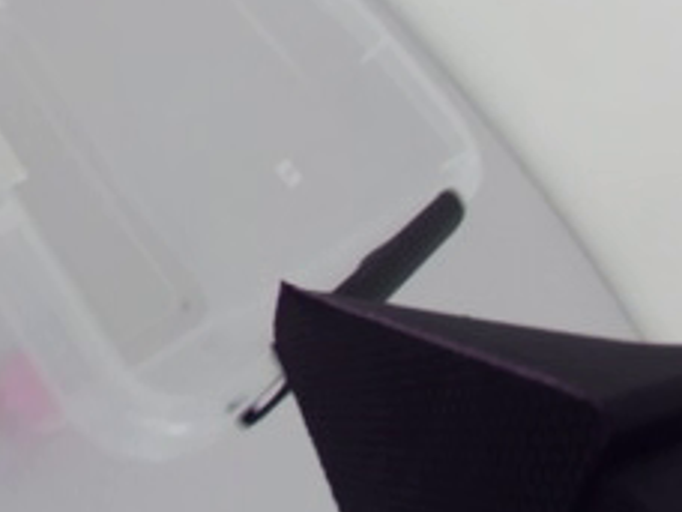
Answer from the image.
> Which one is more distant from the lens: the spot at (109,267) or the spot at (462,103)?
the spot at (462,103)
> distance the spot at (231,501) and the spot at (450,190)
0.199 m
> How far off is the spot at (192,333) from the spot at (462,103)?
0.393 m
